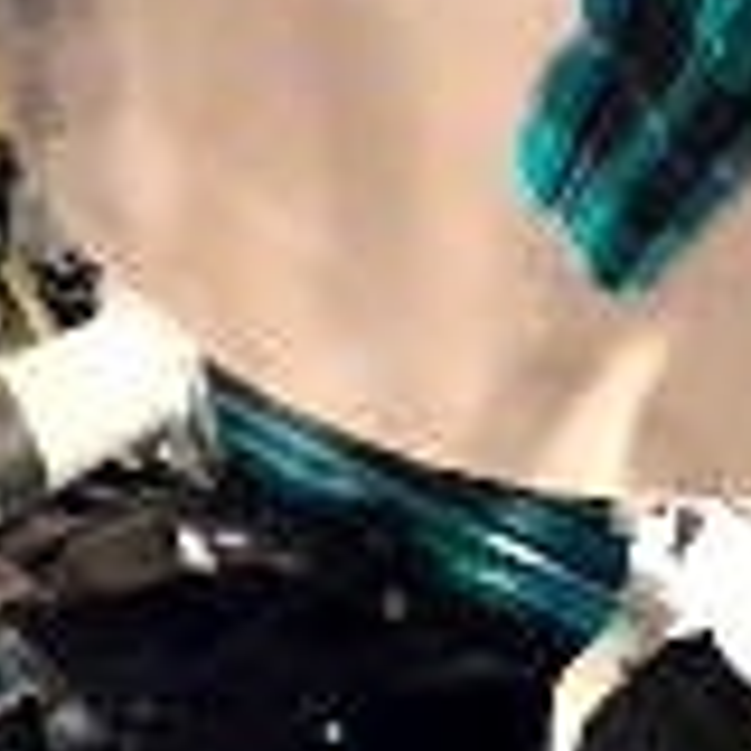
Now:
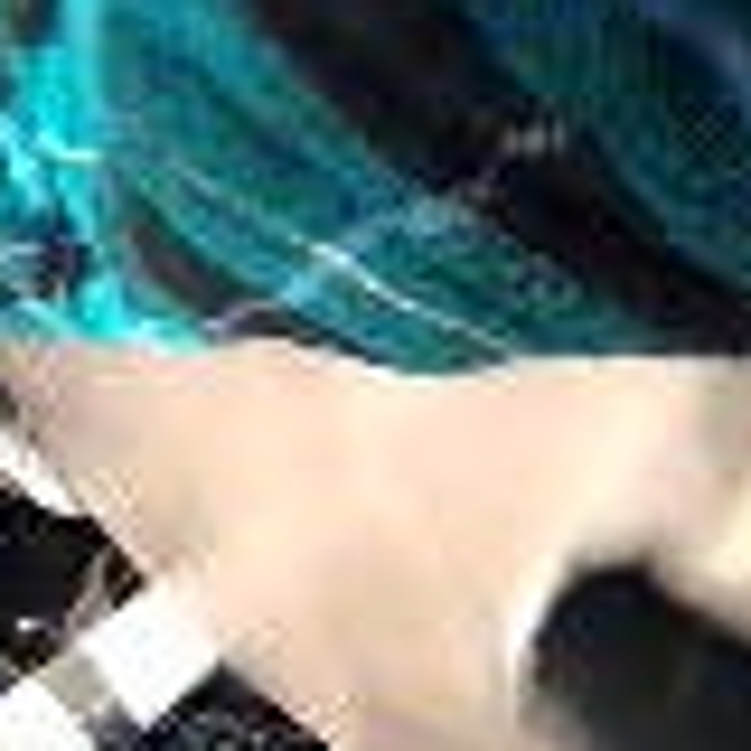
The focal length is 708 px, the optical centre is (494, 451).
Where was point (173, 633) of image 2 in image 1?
[113, 369]
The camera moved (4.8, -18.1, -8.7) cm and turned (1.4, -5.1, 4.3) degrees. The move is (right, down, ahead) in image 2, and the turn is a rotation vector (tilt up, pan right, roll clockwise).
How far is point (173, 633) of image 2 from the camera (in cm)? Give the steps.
Same point in image 1: (113, 369)
Lens distortion: too large to triangulate
Depth ~ 56.0 cm
